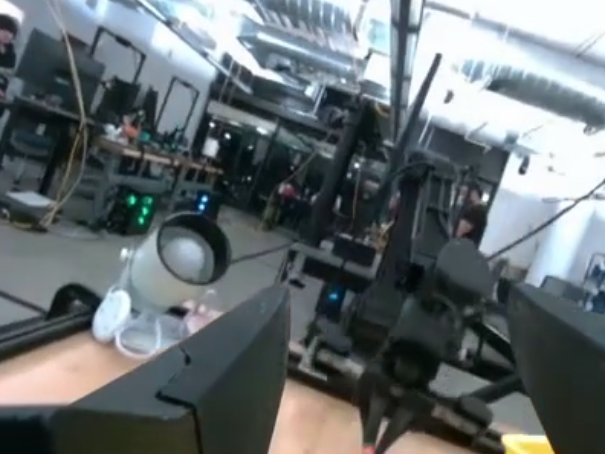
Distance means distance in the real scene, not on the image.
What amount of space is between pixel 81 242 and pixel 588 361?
4.76 m

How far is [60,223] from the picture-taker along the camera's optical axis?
4749mm

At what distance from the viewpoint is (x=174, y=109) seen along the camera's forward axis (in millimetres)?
5619

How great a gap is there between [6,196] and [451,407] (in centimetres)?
473.2

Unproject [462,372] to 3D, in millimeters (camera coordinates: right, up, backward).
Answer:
(377, -342, -1141)

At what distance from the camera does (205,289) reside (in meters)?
0.70

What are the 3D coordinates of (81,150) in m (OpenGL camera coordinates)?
(-2.010, 0.706, -4.746)

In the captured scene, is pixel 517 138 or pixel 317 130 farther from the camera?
pixel 317 130

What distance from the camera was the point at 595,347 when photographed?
0.232 feet

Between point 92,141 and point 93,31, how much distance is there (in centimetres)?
135.2

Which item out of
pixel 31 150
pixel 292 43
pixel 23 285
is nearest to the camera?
pixel 23 285

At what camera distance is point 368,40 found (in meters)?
4.89

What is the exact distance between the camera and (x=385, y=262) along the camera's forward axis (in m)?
0.77

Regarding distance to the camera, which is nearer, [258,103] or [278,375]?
[278,375]

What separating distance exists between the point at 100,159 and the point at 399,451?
4990mm

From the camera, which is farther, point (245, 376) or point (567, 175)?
point (567, 175)

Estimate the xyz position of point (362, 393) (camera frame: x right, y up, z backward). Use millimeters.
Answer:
(59, -161, -479)

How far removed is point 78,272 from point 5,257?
17.69 inches

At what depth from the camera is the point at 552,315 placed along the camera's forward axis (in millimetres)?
83

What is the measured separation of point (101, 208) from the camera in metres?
5.01

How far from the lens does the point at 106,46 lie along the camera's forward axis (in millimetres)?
5371

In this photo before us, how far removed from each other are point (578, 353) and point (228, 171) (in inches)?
224.42

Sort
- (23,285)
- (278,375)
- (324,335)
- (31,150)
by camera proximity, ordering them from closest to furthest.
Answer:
(278,375) → (324,335) → (23,285) → (31,150)
